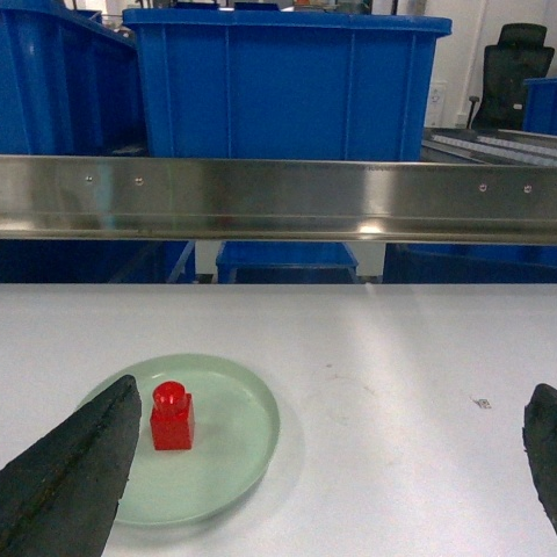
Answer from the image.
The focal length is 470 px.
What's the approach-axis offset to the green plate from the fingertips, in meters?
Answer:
0.161 m.
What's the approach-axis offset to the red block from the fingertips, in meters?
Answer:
0.197 m.
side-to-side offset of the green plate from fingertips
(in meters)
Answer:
Left: 0.103 m.
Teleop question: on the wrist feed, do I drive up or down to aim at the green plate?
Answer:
Down.
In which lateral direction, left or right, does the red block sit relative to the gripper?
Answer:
Left.
